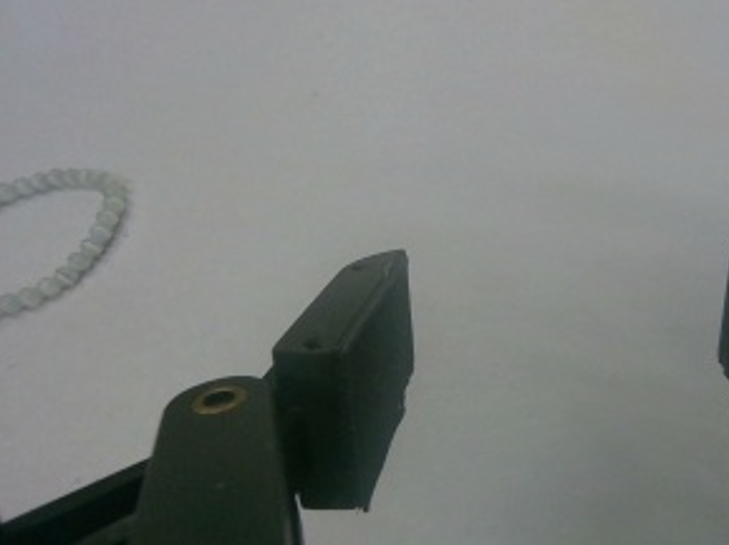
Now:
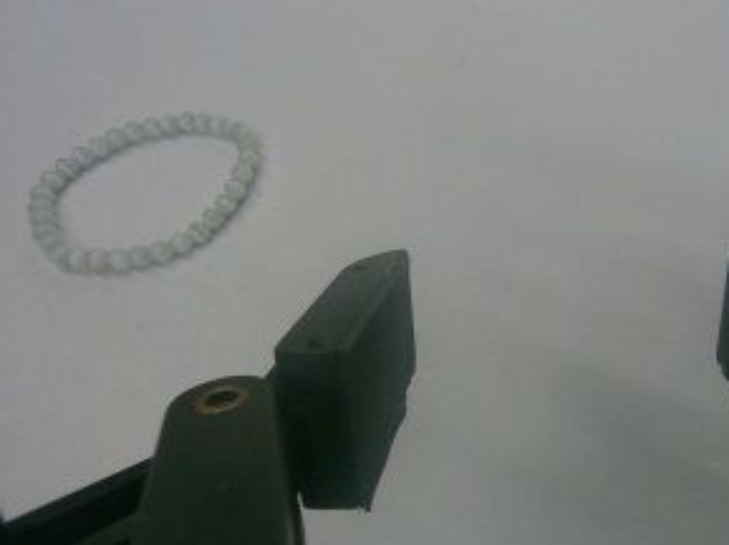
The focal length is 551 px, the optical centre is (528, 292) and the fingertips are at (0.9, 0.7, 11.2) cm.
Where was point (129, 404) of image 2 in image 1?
[2, 439]
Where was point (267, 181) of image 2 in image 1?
[134, 223]
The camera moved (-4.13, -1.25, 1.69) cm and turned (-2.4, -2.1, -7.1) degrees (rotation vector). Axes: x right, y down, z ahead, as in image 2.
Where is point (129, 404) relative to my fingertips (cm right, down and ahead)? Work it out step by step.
Same point in image 1: (2, 439)
Lens distortion: small
Without the rotation = (2, 439) rotated by (2.4, 2.1, 7.1) degrees = (31, 348)
Disparity in x = 31 − 129 = -98 px
Pixels from centre = 31 − 528 = -497 px
Depth = (focal length × move right − pixels from centre × move ahead) ÷ disparity = (551 × (-4.13) − (-497) × 1.69) ÷ (-98) = (-2275.63 − (-839.93)) ÷ (-98) = -1435.7 ÷ (-98) = 14.7 cm
Right of the camera ≈ -10.8 cm
Down from the camera ≈ 3.1 cm
From the fingertips = (right, down, depth) − fingertips = (-10.8, 3.1, 14.7) − (0.9, 0.7, 11.2) = (-11.7, 2.4, 3.5) cm
Between the fingers? no
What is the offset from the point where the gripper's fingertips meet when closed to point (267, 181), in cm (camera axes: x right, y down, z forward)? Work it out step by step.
Same point in image 1: (134, 223)
Lens distortion: small
Without the rotation = (134, 223) rotated by (2.4, 2.1, 7.1) degrees = (173, 155)
Disparity in x = 173 − 267 = -94 px
Pixels from centre = 173 − 528 = -355 px
Depth = (focal length × move right − pixels from centre × move ahead) ÷ disparity = (551 × (-4.13) − (-355) × 1.69) ÷ (-94) = (-2275.63 − (-599.95)) ÷ (-94) = -1675.68 ÷ (-94) = 17.8 cm
Right of the camera = (x − centre x) × depth ÷ focal length = (267 − 528) × 17.8 ÷ 551 = -8.4 cm
Down from the camera = (y − centre y) × depth ÷ focal length = (181 − 292) × 17.8 ÷ 551 = -3.6 cm
From the fingertips = (right, down, depth) − fingertips = (-8.4, -3.6, 17.8) − (0.9, 0.7, 11.2) = (-9.3, -4.3, 6.6) cm
Between the fingers? no
